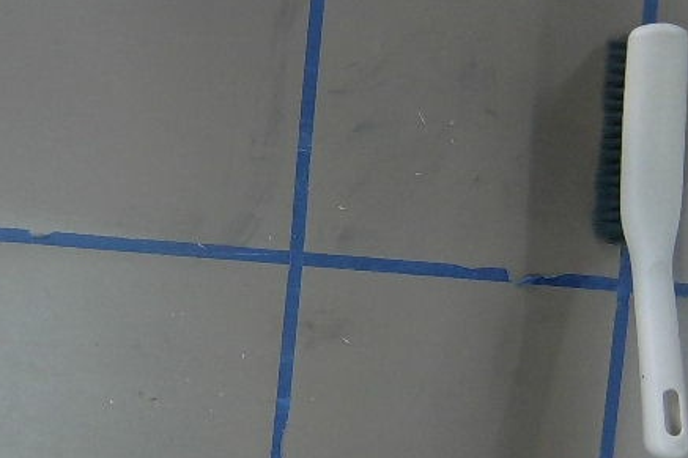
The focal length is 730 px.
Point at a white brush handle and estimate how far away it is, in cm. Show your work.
Pixel: (658, 48)
Opposite edges: (654, 24), (654, 454)
Span in the image = 454 - 24 = 430 px
Real span: about 26.9 cm
Distance = focal length * real span / span in the image = 730 * 26.9 / 430 = 45.7 cm
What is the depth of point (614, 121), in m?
0.515
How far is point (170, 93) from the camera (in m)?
0.512
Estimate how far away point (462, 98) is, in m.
0.514
